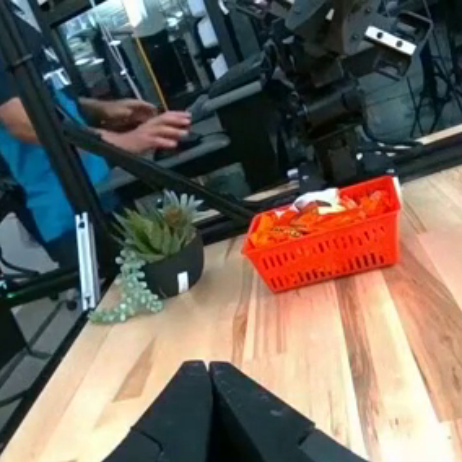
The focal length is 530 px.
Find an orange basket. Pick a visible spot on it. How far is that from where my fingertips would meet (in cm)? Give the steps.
Where the fingertips would meet: at (215, 383), depth ≈ 10.9 cm
Orange basket: at (353, 249), depth ≈ 50.4 cm
Ahead = object depth − fingertip depth = 50.4 − 10.9 = 39.5 cm
Right of the fingertips ≈ 17.1 cm
Down from the fingertips ≈ -6.0 cm
Straight-line distance = √(ahead² + right² + down²) = √(39.5² + 17.1² + (-6.0)²) = 43.5 cm
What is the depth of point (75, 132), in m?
0.737
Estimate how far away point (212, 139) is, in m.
1.200
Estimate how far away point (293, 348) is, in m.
0.447
